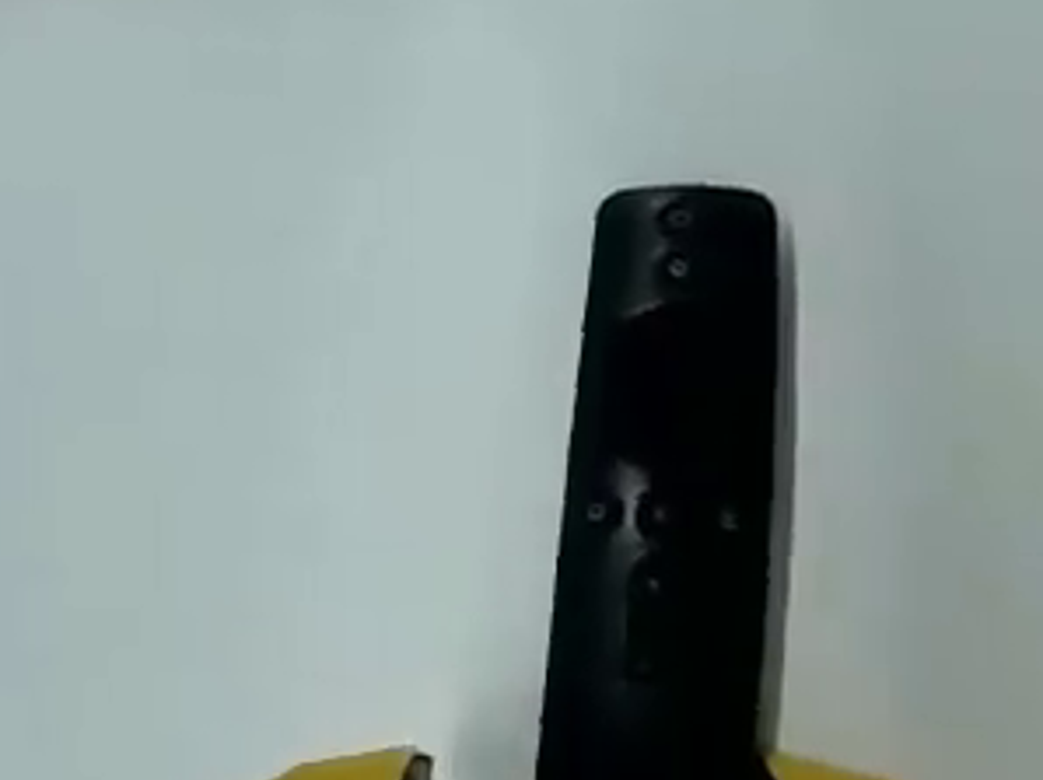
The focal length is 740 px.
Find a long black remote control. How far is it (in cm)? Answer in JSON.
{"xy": [666, 526], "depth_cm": 12.7}
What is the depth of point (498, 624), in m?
0.14
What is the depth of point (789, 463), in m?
0.14
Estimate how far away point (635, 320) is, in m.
0.14
